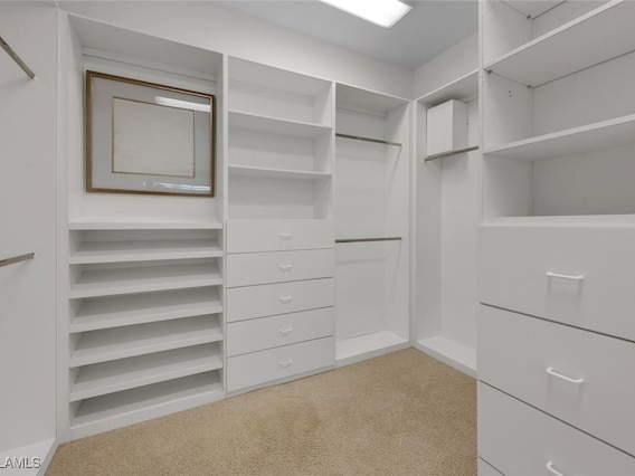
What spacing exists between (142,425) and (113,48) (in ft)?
6.78

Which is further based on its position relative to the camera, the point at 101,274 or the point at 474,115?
the point at 474,115

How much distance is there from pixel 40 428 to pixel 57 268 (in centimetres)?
71

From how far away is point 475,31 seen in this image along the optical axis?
2.16m

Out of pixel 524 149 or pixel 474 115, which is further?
pixel 474 115

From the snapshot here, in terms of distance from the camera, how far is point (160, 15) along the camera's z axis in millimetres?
1825

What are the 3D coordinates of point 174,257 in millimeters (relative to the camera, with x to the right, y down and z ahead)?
(-786, 108, 1678)

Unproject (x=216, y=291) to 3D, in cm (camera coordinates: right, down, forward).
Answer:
(-65, 34, 195)

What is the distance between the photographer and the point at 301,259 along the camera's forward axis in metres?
1.99

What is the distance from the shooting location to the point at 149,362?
1.76 meters

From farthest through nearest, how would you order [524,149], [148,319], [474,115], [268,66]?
[474,115]
[268,66]
[148,319]
[524,149]

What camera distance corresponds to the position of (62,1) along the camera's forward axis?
1.65 m

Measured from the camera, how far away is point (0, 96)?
1.27 m

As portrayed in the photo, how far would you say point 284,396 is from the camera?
1.82m

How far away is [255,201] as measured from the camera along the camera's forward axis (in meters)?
2.17

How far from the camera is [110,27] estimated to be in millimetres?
1537

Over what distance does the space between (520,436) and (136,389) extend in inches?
75.9

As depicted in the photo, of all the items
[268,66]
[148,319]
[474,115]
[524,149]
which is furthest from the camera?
[474,115]

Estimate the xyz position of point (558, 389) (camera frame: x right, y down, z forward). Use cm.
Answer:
(76, 48, 94)

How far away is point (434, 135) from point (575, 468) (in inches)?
82.8

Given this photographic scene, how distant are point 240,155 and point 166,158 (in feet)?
1.55

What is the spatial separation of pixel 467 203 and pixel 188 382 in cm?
231
